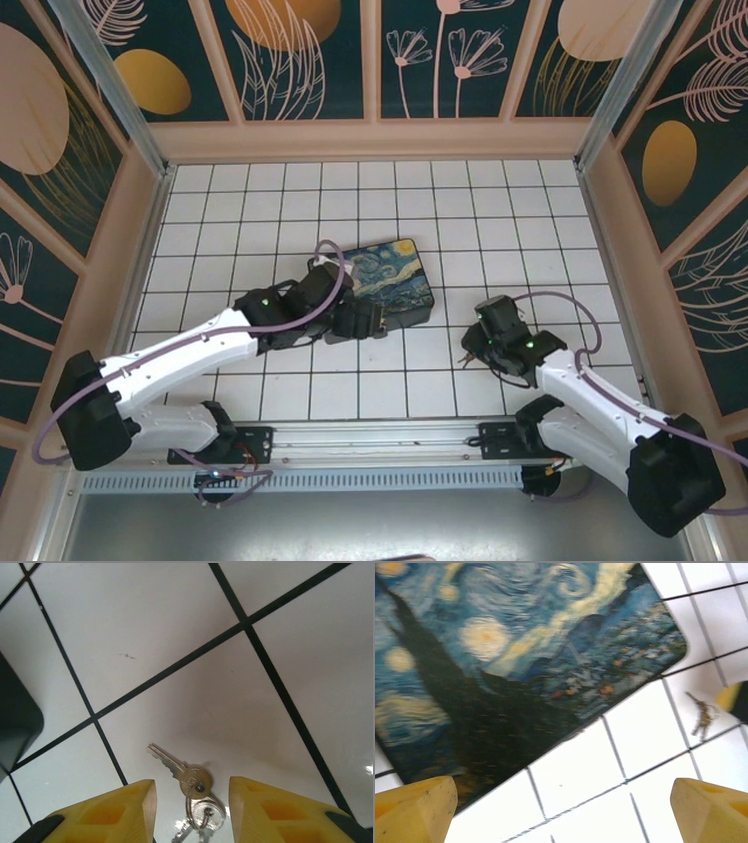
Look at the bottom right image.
| in-plane offset from the tool axis to the Starry Night box at pixel [509, 650] | Left by 3.7 cm and up by 3.4 cm |
| the Starry Night box at pixel [509, 650] approach depth from the gripper tips | 9.1 cm |
